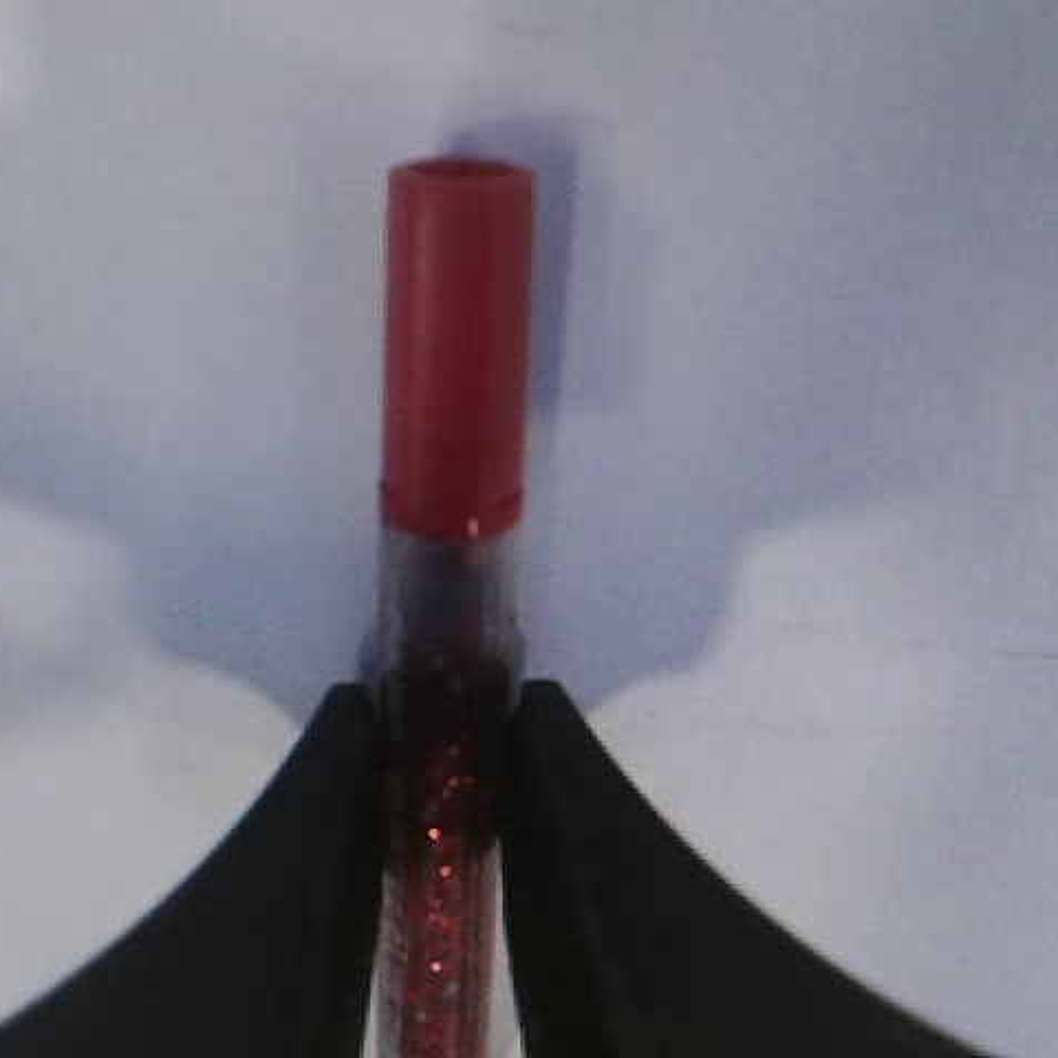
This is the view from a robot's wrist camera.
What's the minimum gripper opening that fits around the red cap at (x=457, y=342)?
1.3 centimeters
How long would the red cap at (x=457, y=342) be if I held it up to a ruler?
3.4 centimeters
